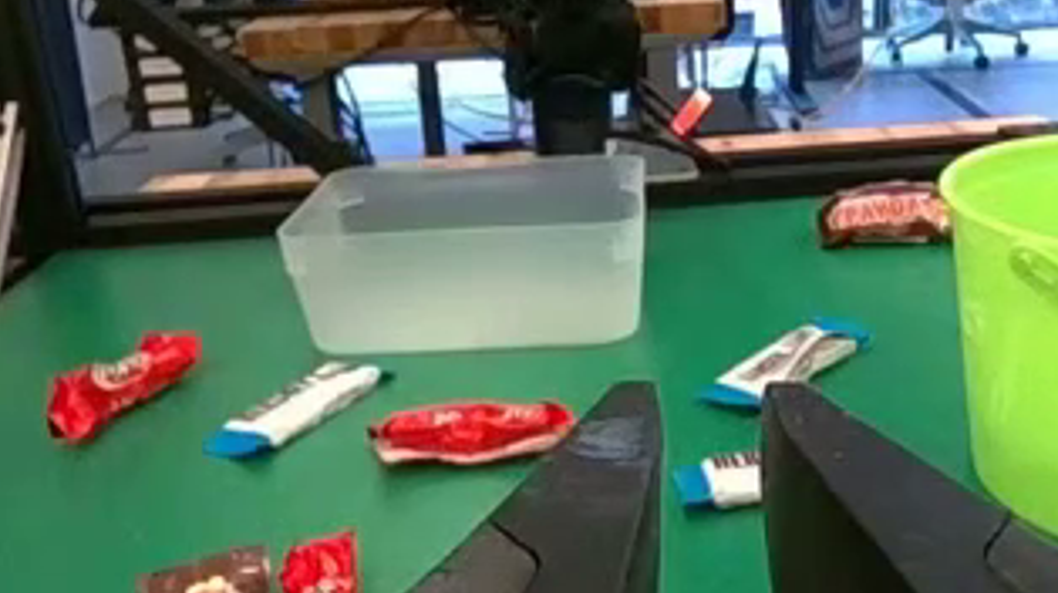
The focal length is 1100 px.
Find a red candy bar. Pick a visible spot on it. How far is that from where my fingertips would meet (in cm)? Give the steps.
Where the fingertips would meet: at (735, 446), depth ~ 10.9 cm
Red candy bar: at (99, 392), depth ~ 50.0 cm
Ahead = object depth - fingertip depth = 50.0 - 10.9 = 39.1 cm
Right of the fingertips ~ -25.4 cm
Down from the fingertips ~ 4.2 cm
Total distance = sqrt(ahead**2 + right**2 + down**2) = sqrt(39.1**2 + (-25.4)**2 + 4.2**2) = 46.8 cm
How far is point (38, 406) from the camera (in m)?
0.528
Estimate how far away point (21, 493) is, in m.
0.451
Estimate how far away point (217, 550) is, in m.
0.404
